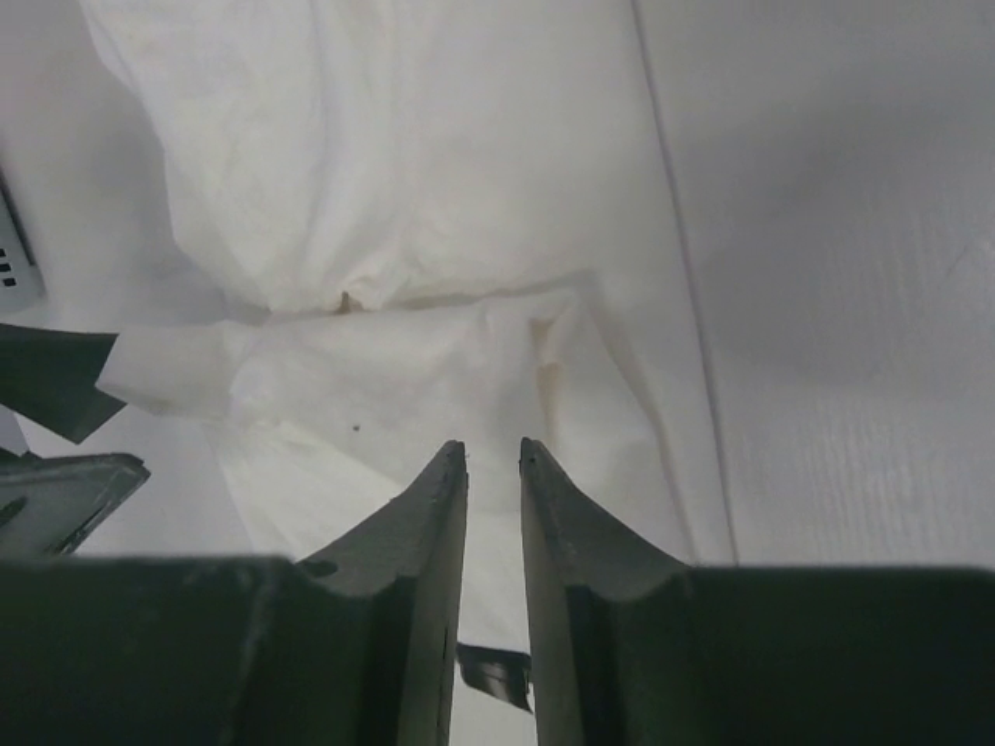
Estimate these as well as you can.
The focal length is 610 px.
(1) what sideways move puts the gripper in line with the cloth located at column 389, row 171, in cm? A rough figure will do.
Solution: 4 centimetres left
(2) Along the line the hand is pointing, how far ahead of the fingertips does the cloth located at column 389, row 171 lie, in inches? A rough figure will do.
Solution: 4 inches
